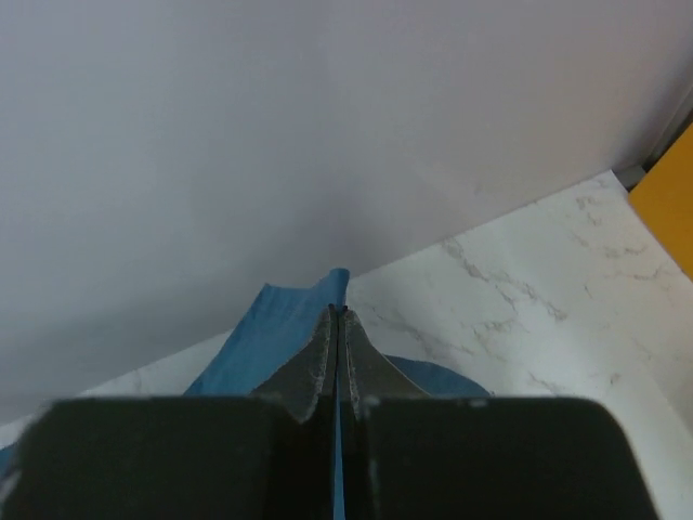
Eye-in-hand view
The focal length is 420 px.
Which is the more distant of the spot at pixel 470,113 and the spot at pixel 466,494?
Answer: spot at pixel 470,113
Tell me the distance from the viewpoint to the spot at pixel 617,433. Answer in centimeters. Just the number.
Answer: 3.2
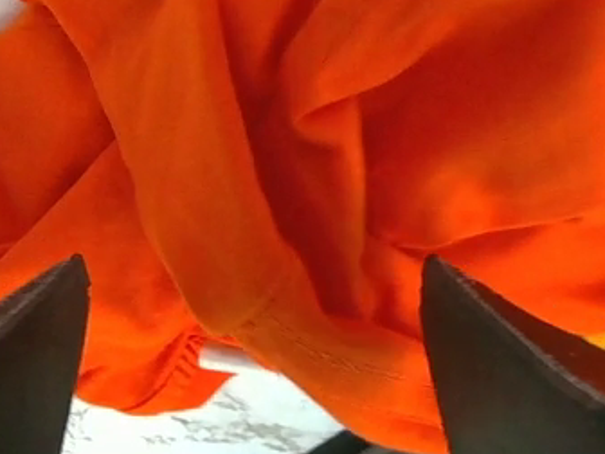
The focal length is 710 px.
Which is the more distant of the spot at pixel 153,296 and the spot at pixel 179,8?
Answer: spot at pixel 153,296
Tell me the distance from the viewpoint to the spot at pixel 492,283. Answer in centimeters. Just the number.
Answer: 19.4
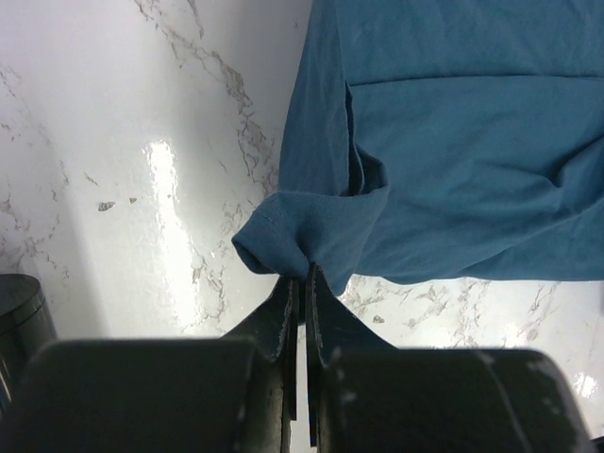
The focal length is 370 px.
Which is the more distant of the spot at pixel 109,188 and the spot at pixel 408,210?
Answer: spot at pixel 408,210
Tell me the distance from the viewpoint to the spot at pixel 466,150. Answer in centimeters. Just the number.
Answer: 26.0
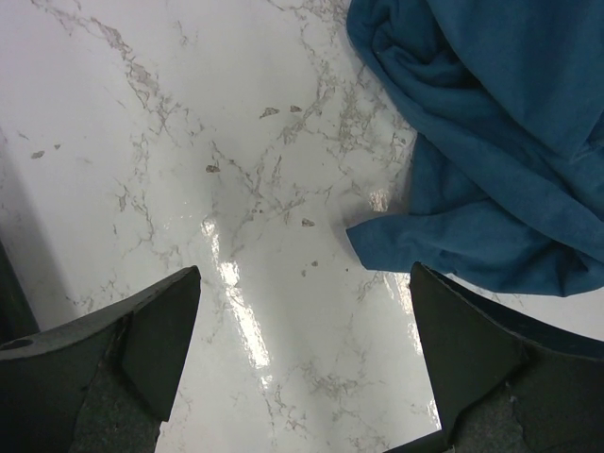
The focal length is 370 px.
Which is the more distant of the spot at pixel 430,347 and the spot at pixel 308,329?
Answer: spot at pixel 308,329
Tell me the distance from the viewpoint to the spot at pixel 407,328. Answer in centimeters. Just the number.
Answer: 31.8
